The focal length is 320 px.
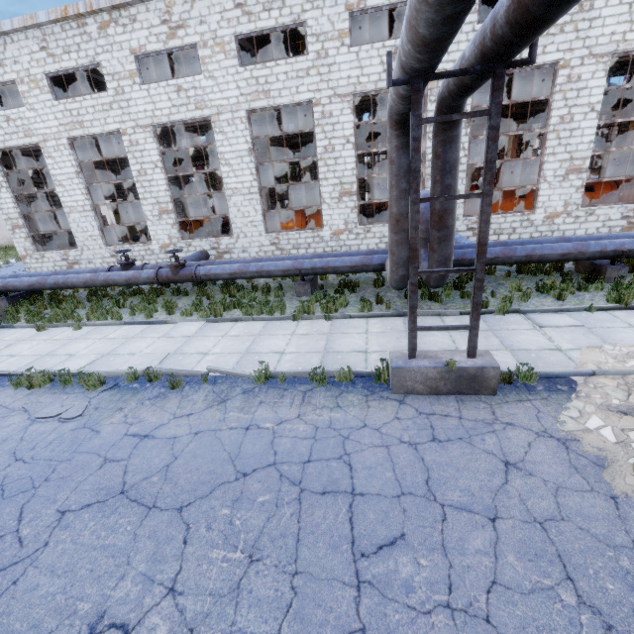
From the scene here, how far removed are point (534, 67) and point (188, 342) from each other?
1539 centimetres

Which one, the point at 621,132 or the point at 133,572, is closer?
the point at 133,572

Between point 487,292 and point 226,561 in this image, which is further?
point 487,292

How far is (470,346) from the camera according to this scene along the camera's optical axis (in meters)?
5.45

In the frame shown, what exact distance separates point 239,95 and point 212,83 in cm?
122

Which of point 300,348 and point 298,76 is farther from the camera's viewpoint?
point 298,76

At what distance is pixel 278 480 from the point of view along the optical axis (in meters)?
4.29

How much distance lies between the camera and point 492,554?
10.6ft

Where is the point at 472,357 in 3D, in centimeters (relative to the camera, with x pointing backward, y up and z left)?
(-552, -70, -270)

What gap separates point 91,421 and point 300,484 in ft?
14.3

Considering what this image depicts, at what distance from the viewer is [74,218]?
54.4 ft

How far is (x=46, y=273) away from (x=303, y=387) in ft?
48.2

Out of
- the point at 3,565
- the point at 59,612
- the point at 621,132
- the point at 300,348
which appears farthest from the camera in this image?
the point at 621,132

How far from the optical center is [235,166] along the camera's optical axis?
1438 cm

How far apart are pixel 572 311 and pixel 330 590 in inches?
343

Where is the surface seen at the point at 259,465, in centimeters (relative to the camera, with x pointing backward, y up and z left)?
(-458, -214, 84)

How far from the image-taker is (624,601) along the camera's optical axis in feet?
9.12

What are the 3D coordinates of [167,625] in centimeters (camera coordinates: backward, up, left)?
(-294, -286, 138)

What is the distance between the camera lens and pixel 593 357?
6.15 metres

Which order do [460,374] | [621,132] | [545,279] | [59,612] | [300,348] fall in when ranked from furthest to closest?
[621,132] > [545,279] > [300,348] > [460,374] > [59,612]

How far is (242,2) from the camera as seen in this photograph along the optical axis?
12055 mm

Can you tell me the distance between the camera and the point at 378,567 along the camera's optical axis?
10.6 feet

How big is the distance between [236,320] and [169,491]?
6046mm
